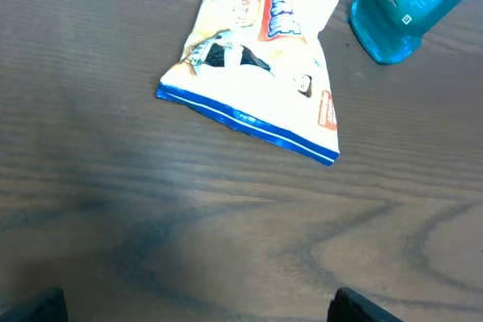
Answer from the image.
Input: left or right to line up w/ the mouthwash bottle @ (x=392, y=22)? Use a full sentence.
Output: Relative to my fingers, the mouthwash bottle @ (x=392, y=22) is on my right.
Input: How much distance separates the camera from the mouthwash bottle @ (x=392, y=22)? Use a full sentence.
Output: Relative to the camera, the mouthwash bottle @ (x=392, y=22) sits at a depth of 11.9 inches.
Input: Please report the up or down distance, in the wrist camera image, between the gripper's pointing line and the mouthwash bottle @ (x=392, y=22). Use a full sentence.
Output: In the end effector frame, the vertical misalignment between the approach axis and the mouthwash bottle @ (x=392, y=22) is 2.9 inches up.
